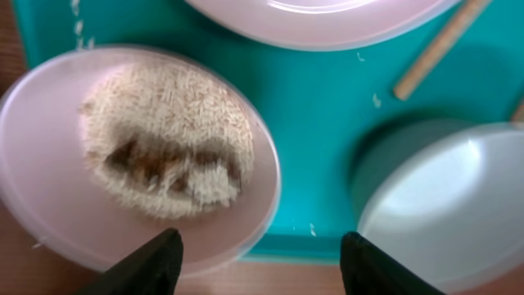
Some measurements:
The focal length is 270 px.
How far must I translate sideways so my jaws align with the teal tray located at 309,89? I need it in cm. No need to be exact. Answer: Right by 3 centimeters.
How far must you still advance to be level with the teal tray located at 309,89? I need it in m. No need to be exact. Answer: 0.08 meters.
